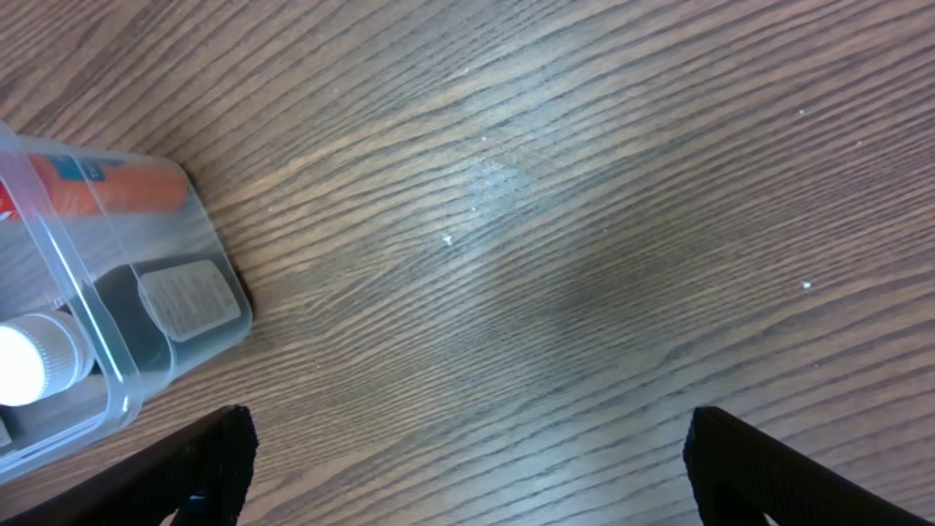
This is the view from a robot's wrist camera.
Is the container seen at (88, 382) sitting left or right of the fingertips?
Left, no doubt.

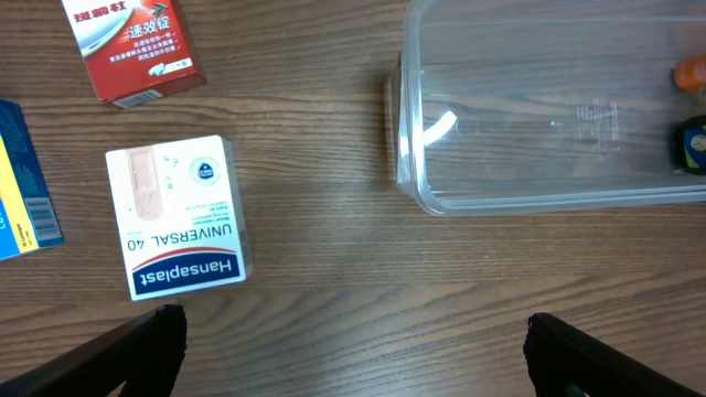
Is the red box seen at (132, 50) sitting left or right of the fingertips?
Left, no doubt.

